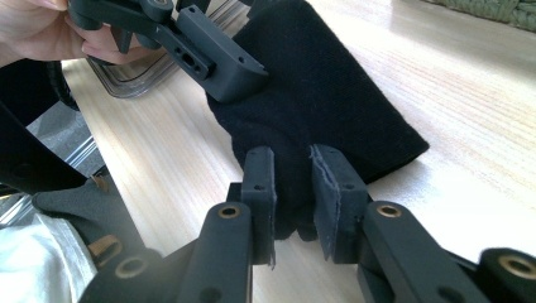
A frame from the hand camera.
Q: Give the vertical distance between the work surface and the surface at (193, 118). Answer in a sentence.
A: It's 0.0 centimetres up.
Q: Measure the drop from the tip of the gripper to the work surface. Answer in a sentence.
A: The drop is 1.8 centimetres.
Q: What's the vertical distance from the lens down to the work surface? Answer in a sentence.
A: It's 11.8 centimetres up.
